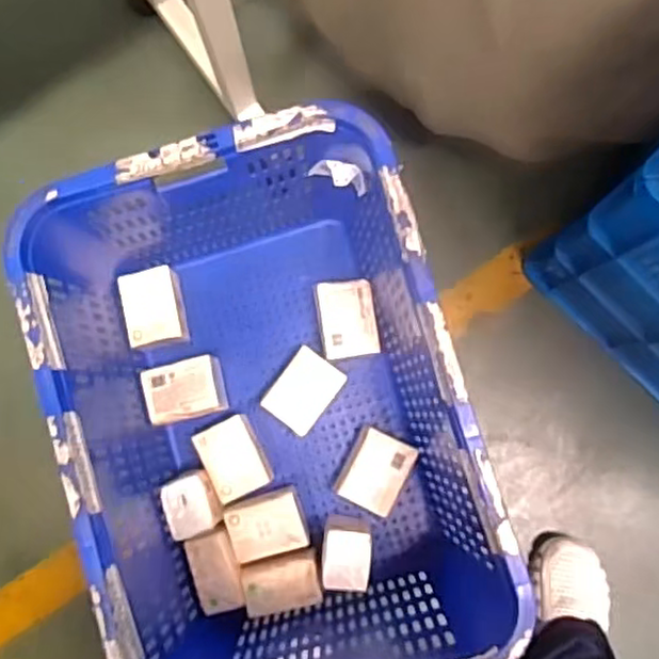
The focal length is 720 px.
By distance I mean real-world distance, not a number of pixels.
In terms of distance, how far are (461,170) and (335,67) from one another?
274 millimetres

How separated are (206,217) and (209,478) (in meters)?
0.401

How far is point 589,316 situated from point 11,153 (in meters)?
1.039

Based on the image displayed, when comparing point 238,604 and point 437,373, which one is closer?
point 437,373

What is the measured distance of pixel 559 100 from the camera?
0.935m

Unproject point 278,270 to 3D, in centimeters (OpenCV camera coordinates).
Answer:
(-8.6, -9.9, 121.3)

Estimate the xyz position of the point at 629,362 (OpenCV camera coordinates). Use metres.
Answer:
(0.488, 0.054, 1.205)

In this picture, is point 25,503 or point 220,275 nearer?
point 220,275

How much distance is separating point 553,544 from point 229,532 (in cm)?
51.3

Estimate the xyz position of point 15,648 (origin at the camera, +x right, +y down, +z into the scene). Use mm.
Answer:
(-536, 545, 1193)

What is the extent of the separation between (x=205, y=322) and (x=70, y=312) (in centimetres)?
27.4

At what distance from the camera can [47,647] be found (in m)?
1.198

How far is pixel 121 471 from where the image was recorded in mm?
975

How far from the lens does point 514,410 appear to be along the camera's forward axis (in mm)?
1215

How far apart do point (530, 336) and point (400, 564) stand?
433 mm

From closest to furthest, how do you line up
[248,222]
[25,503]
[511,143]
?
[511,143]
[248,222]
[25,503]

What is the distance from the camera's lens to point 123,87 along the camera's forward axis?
1.275 meters

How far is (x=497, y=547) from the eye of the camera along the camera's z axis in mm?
848

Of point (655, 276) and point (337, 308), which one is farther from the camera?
point (337, 308)

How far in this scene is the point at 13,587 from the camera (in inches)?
47.79

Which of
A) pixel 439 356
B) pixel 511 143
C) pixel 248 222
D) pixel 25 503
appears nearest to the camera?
pixel 439 356

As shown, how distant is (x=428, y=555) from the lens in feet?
3.765

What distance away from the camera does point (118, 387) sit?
107.2 cm
